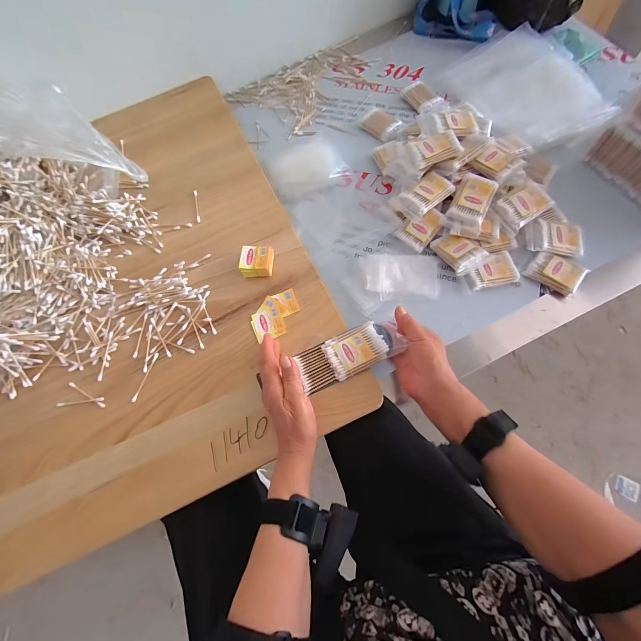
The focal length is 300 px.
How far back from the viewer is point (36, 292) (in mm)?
460

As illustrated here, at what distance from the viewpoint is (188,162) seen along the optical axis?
565mm

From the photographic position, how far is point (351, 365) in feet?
1.332

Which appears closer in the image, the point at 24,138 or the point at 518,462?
the point at 518,462

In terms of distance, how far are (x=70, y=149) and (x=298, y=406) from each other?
48.2 centimetres

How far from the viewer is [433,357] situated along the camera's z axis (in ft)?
1.151

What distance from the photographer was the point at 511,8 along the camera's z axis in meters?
0.656

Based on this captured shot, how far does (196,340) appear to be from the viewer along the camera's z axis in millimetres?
449

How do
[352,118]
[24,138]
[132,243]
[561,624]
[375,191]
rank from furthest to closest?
[352,118]
[375,191]
[132,243]
[24,138]
[561,624]

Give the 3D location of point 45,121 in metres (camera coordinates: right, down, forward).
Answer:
(-0.368, -0.266, 0.408)

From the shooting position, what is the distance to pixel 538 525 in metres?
0.250

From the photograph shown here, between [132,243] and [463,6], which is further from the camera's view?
[463,6]

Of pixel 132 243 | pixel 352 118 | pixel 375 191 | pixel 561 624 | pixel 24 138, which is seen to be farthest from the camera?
pixel 352 118

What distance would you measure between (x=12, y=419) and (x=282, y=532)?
1.423ft

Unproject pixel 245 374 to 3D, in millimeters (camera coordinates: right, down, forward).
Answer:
(-105, 75, 427)

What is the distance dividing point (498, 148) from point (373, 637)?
0.659m

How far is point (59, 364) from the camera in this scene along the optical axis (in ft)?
1.492

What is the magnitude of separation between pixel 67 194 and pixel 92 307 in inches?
8.72

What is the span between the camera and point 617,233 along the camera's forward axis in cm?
55.3

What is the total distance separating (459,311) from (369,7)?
73.4 centimetres

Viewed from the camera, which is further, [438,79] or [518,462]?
[438,79]

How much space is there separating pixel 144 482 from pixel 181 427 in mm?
81

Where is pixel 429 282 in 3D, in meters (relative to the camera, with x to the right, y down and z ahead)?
(0.180, -0.063, 0.504)
